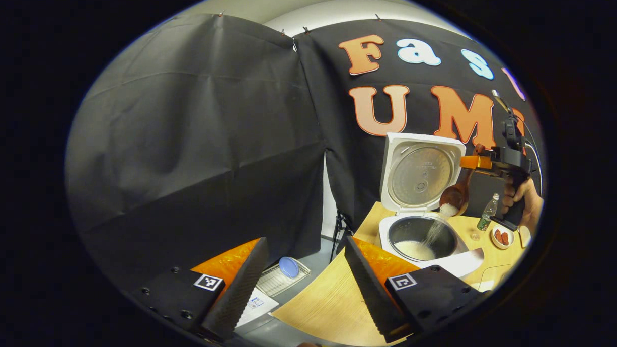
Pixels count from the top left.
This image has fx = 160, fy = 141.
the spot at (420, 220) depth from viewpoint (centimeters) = 38.2
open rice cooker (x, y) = (420, 238)
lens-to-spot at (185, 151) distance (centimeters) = 34.3
